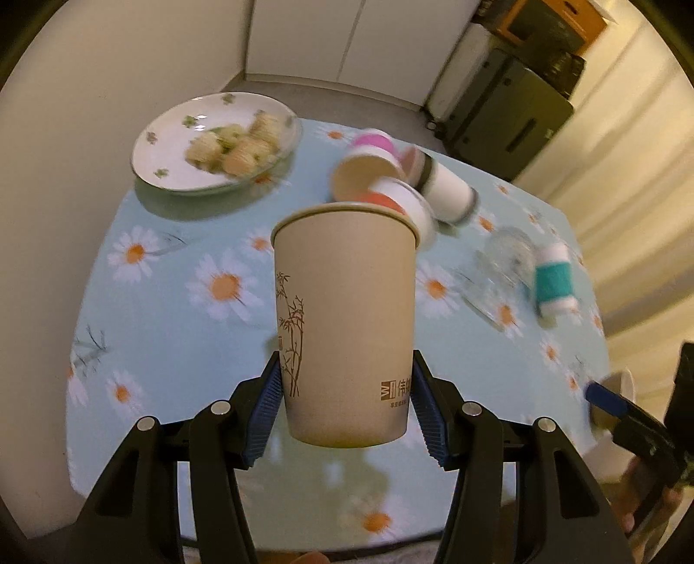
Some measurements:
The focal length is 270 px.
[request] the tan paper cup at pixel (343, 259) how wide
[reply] 5 cm
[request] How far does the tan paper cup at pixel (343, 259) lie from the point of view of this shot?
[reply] 9 cm
